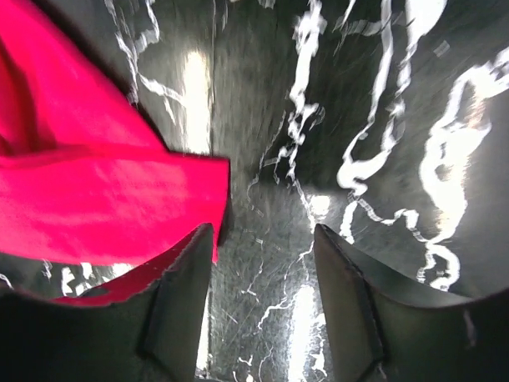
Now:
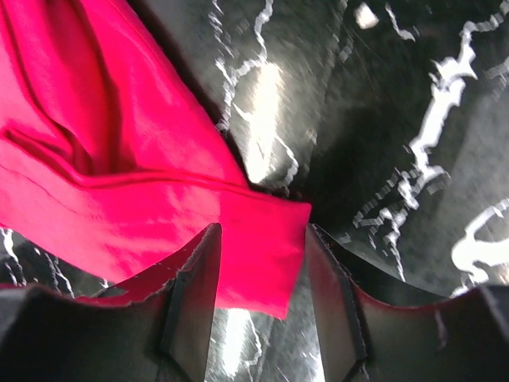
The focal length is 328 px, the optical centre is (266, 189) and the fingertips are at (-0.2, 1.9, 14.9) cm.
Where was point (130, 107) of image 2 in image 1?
[41, 88]
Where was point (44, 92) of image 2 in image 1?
out of view
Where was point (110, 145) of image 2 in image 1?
[26, 126]
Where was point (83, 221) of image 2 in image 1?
[13, 203]
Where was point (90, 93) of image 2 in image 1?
out of view
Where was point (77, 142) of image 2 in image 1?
out of view
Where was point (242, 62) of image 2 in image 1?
[139, 40]
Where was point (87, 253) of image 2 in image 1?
[22, 235]
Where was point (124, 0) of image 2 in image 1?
out of view
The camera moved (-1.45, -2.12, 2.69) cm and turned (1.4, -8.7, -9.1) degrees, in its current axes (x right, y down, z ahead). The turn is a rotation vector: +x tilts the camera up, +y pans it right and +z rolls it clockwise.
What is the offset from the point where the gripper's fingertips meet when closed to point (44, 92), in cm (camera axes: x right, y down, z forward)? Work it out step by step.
In image 1: out of view, so can't triangulate
Estimated depth ≈ 13.7 cm
Right of the camera = (x - centre x) · depth / focal length = (44 - 266) · 13.7 / 328 = -9.3 cm
Down from the camera = (y - centre y) · depth / focal length = (92 - 189) · 13.7 / 328 = -4.1 cm
From the fingertips = (right, down, depth) - fingertips = (-9.3, -4.1, 13.7) - (-0.2, 1.9, 14.9) = (-9.1, -6.0, -1.2) cm
If I closed now, would that point be between the fingertips? no
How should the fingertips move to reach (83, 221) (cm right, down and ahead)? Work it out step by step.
In image 1: (13, 203)
Lens distortion: small
Corrected for the turn = (13, 203) rotated by (-1.4, 8.7, 9.1) degrees = (85, 177)
Disparity in y = 177 - 221 = -44 px
Pixels from centre = 177 - 189 = -12 px
Depth = (focal length · move down - pixels from centre · move ahead) / disparity = (328 · (-2.12) - (-12) · 2.69) / (-44) = (-695.36 - (-32.28)) / (-44) = -663.08 / (-44) = 15.1 cm
Right of the camera = (x - centre x) · depth / focal length = (83 - 266) · 15.1 / 328 = -8.4 cm
Down from the camera = (y - centre y) · depth / focal length = (221 - 189) · 15.1 / 328 = 1.5 cm
From the fingertips = (right, down, depth) - fingertips = (-8.4, 1.5, 15.1) - (-0.2, 1.9, 14.9) = (-8.2, -0.4, 0.2) cm
If I closed now, would that point be between the fingertips? no
